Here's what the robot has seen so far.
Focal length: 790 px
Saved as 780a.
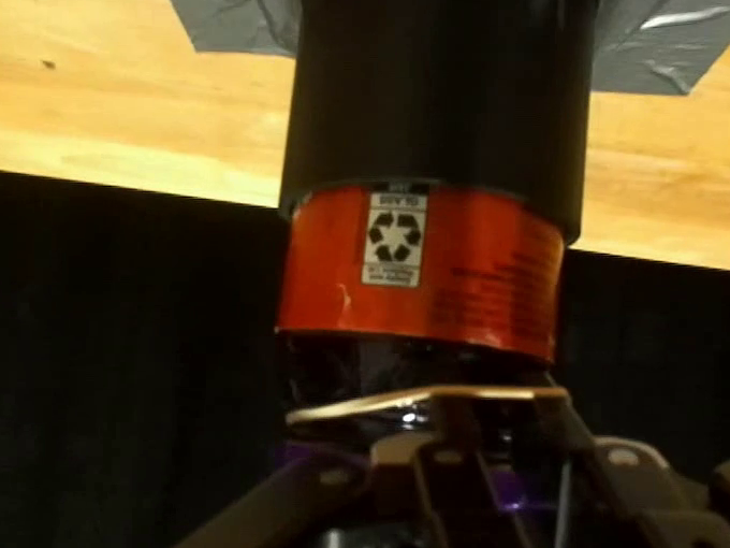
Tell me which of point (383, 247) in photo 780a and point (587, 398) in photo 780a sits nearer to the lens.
point (383, 247) in photo 780a
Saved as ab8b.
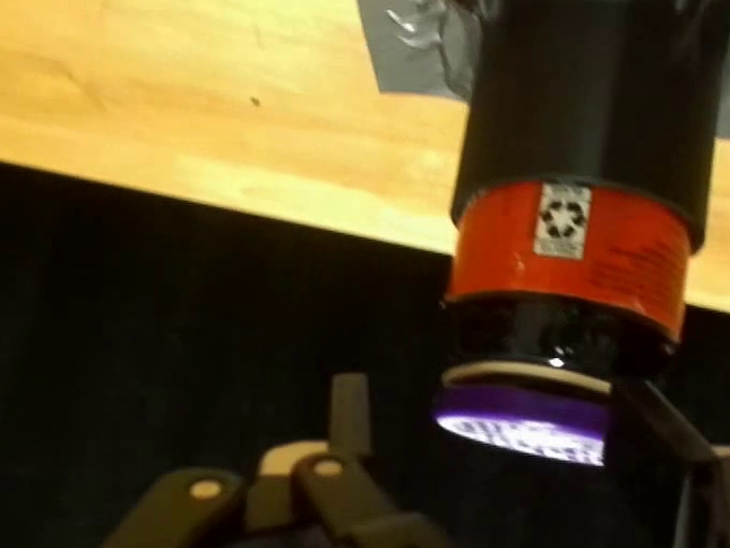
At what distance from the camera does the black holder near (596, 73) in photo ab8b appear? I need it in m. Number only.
0.224
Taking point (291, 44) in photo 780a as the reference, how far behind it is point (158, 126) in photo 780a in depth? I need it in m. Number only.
0.089
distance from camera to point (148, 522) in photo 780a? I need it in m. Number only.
0.604
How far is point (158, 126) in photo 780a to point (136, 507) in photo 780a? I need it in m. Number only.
0.370
